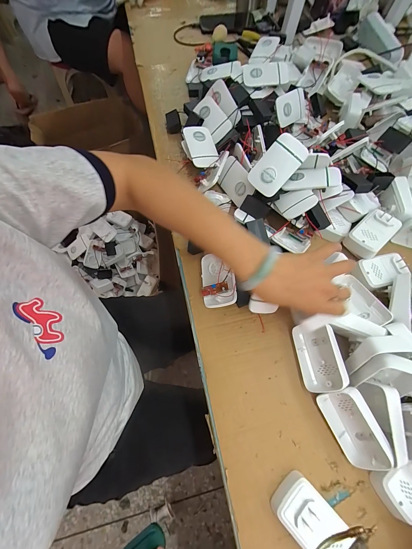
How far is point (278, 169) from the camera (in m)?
0.41
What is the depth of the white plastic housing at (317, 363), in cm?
36.4
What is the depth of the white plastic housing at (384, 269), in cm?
42.6
